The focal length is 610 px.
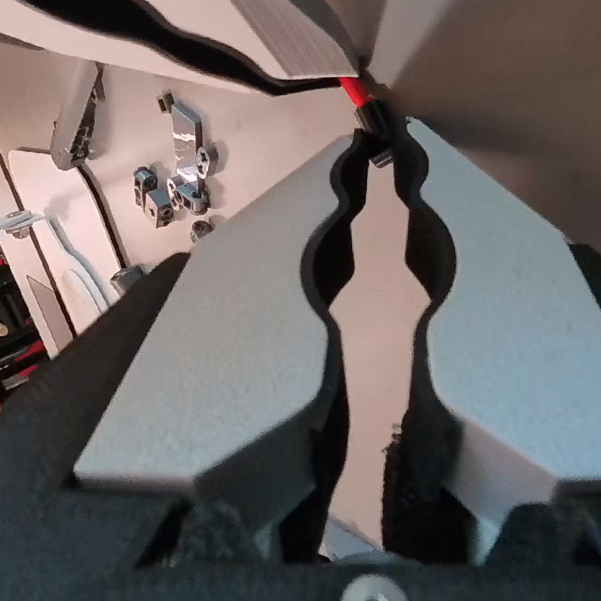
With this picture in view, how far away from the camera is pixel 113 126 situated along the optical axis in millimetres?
294

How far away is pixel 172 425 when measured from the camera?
74 millimetres

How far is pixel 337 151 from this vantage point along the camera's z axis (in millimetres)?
117

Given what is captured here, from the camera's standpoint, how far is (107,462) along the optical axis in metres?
0.07
